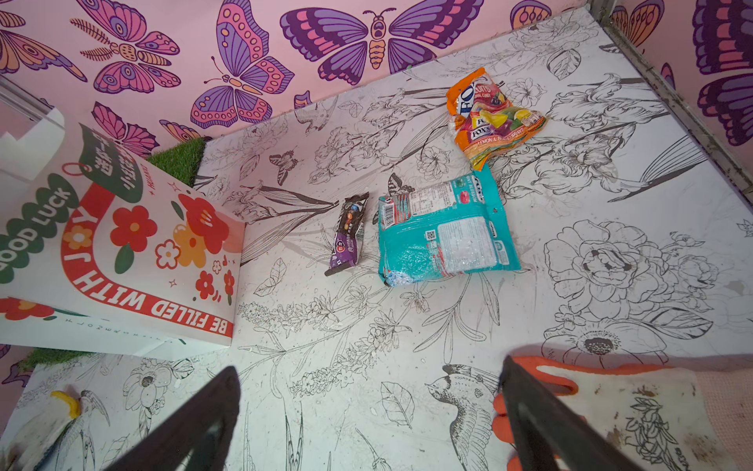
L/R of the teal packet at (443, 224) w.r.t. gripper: right
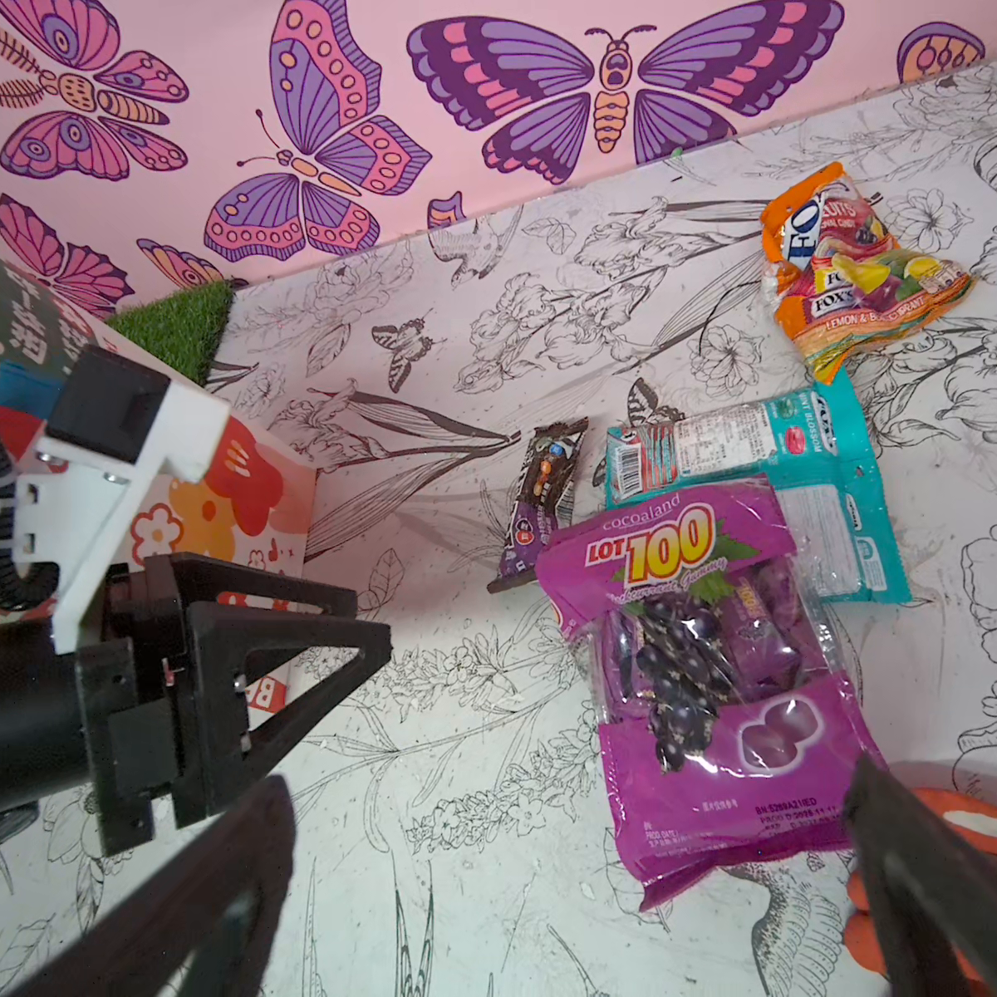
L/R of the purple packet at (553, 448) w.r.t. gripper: left
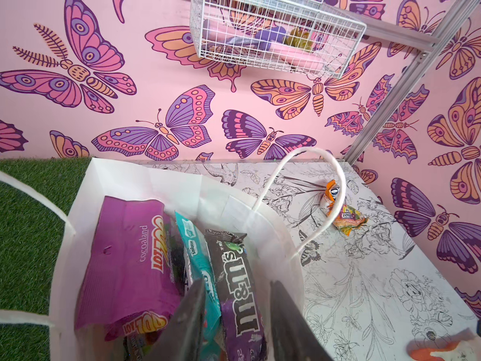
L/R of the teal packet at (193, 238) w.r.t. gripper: left
